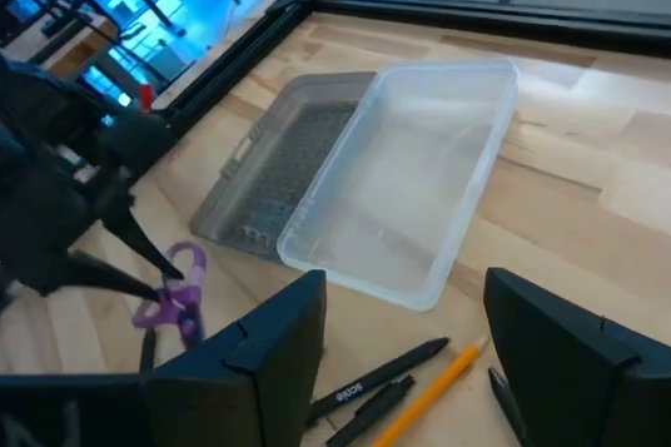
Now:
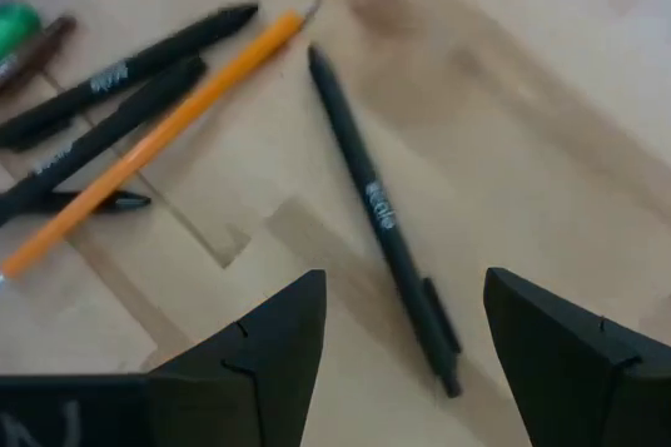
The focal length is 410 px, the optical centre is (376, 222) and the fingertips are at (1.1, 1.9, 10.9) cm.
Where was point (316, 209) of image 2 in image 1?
out of view
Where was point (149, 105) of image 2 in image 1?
[377, 412]
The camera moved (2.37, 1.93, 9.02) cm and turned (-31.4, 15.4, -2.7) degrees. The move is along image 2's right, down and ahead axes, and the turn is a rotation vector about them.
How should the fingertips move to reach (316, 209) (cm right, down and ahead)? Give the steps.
Same point in image 1: out of view, so can't triangulate
Estimated depth ≈ 16.6 cm
Right of the camera = (x − centre x) × depth / focal length = (316 − 376) × 16.6 / 410 = -2.4 cm
Down from the camera = (y − centre y) × depth / focal length = (209 − 222) × 16.6 / 410 = -0.5 cm
From the fingertips = (right, down, depth) − fingertips = (-2.4, -0.5, 16.6) − (1.1, 1.9, 10.9) = (-3.5, -2.4, 5.7) cm
Would the fingertips close on that exact spot? no
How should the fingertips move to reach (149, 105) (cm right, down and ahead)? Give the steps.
Same point in image 1: (377, 412)
Lens distortion: small
With the camera's turn undone = (377, 412) rotated by (31.4, -15.4, 2.7) degrees = (263, 173)
Parallax in x = 263 − 149 = 114 px
Pixels from centre = 263 − 376 = -113 px
Depth = (focal length × move right − pixels from centre × move ahead) / parallax = (410 × 2.37 − (-113) × 9.02) / 114 = (971.7 − (-1019.26)) / 114 = 1990.96 / 114 = 17.5 cm
Right of the camera = (x − centre x) × depth / focal length = (149 − 376) × 17.5 / 410 = -9.7 cm
Down from the camera = (y − centre y) × depth / focal length = (105 − 222) × 17.5 / 410 = -5.0 cm
From the fingertips = (right, down, depth) − fingertips = (-9.7, -5.0, 17.5) − (1.1, 1.9, 10.9) = (-10.8, -6.9, 6.6) cm
Would the fingertips close on that exact spot? no
